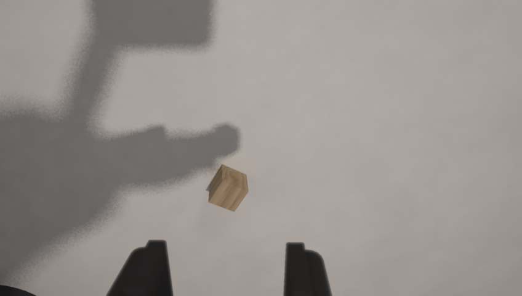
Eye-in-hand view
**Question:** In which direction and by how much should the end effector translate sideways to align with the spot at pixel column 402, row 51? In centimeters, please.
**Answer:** Just about 9.6 centimeters to the right.

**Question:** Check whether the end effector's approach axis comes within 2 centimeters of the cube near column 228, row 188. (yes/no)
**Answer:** No.

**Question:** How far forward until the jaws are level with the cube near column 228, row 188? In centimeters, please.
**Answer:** Looks like 11.1 centimeters.

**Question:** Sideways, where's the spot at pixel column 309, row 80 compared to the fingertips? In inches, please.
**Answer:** Maybe 1.5 inches to the right.

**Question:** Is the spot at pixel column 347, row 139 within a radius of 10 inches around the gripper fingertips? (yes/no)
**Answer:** Yes.

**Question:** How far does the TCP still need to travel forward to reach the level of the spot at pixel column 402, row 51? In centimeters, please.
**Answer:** Roughly 13.3 centimeters ahead of the tips.

